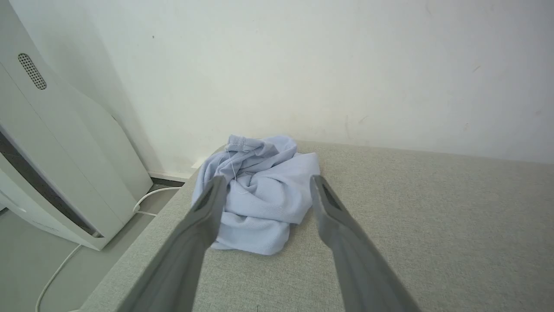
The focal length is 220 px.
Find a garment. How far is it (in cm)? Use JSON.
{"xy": [259, 195], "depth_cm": 25.7}
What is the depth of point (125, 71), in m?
0.702
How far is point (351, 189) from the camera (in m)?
0.316
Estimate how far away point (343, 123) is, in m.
0.575
